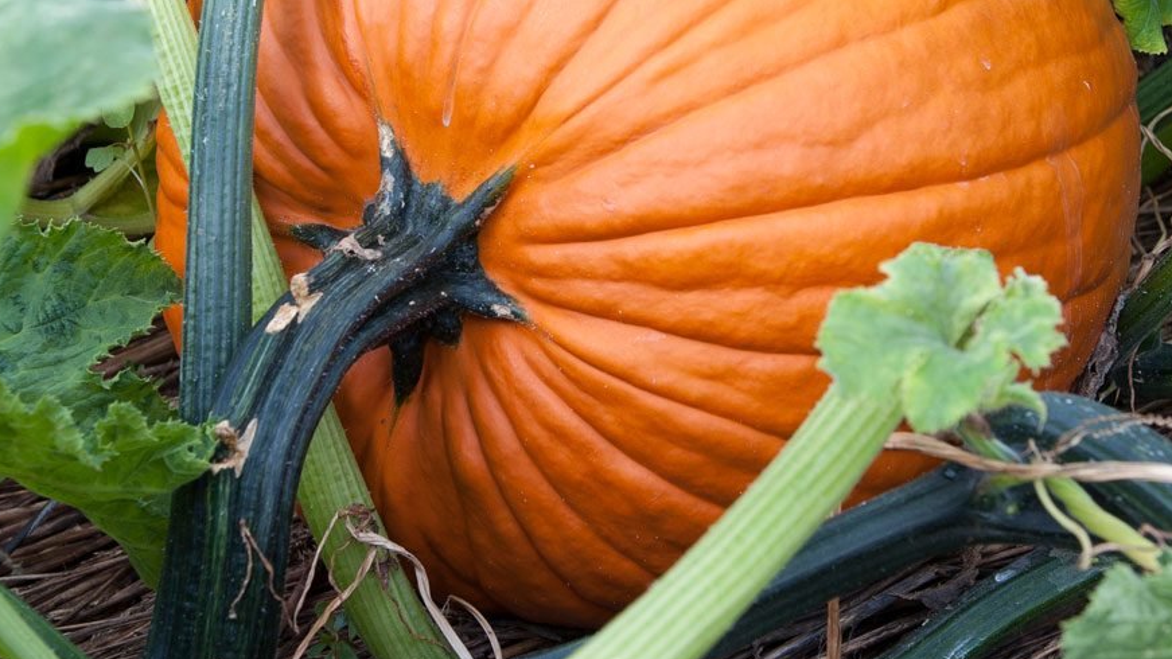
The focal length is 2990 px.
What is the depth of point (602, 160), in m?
0.976
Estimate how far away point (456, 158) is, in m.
1.002
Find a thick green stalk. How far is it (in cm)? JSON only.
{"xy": [172, 58], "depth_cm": 98.5}
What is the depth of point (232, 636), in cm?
93.5
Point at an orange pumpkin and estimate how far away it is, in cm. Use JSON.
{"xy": [665, 102], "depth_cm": 96.9}
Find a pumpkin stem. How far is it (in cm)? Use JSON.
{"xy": [280, 418], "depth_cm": 93.7}
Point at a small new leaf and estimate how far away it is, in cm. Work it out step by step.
Pixel: (941, 336)
Opposite edges: (820, 343), (1059, 330)
Size in pixels = √((1059 - 820)² + (343 - 330)²) = 239 px
Actual size ≈ 6.3 cm
Depth = focal length × actual size / size in pixels = 2990 × 6.3 / 239 = 78.8 cm
